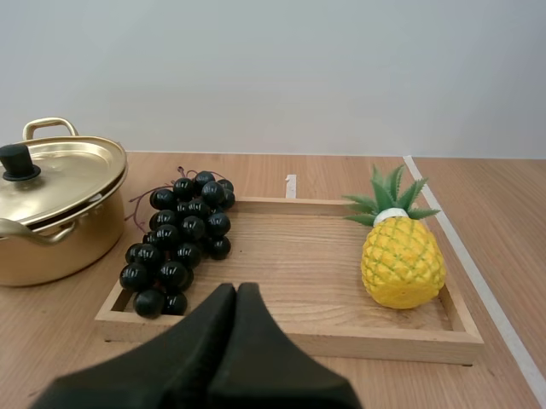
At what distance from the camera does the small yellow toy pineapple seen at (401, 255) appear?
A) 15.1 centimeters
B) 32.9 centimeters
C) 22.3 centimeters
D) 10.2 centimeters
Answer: C)
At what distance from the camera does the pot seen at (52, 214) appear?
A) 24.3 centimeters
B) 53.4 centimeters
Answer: A)
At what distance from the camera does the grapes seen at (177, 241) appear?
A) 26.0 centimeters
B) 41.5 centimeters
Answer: A)
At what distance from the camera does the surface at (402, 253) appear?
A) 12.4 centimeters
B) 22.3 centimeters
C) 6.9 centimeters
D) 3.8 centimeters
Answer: B)
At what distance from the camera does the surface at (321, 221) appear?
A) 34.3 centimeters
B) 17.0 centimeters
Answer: A)
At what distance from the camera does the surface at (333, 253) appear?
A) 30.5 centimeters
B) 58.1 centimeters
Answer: A)
